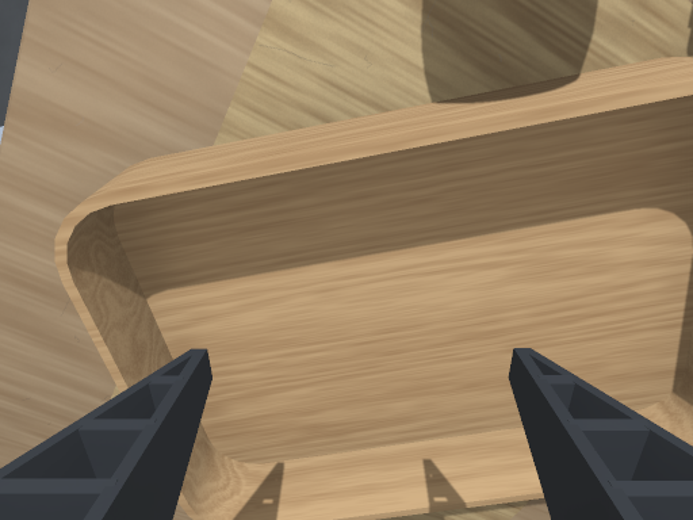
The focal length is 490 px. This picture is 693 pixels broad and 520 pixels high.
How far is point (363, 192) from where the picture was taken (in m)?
0.222

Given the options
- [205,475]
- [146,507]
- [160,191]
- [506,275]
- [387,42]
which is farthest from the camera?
[205,475]

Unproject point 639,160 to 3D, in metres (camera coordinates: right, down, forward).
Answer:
(0.129, -0.044, 0.216)

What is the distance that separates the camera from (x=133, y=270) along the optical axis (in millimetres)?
240

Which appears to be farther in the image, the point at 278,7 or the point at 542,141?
the point at 542,141

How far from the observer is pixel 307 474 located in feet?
0.948

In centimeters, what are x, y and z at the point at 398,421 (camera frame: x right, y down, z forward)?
(3.0, 9.5, 28.7)

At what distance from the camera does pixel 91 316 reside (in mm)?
201

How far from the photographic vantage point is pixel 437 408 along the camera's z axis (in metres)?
0.282

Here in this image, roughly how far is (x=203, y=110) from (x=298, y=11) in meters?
0.056

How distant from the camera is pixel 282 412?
28.3 cm

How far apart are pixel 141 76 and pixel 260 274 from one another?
101mm

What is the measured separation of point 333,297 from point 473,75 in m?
0.120

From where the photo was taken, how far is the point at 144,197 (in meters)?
0.177

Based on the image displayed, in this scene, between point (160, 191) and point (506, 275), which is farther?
point (506, 275)

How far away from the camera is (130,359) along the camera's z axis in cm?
22.4

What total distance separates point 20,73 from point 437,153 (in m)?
0.176
